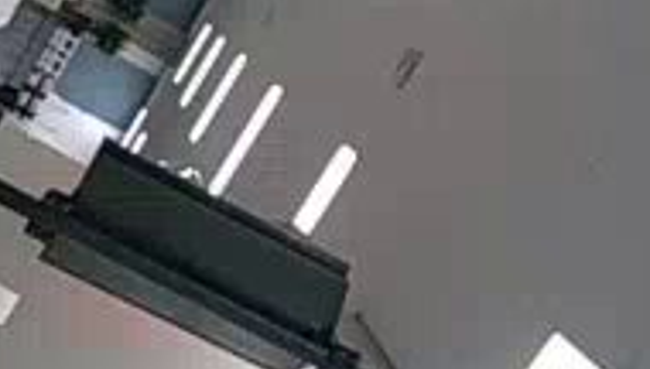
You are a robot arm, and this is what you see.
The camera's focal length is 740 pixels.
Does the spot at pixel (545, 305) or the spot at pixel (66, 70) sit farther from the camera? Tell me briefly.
Farther: the spot at pixel (66, 70)

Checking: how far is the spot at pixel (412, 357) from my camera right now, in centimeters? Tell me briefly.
307 cm from the camera.

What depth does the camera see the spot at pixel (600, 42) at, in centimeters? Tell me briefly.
About 305 cm.

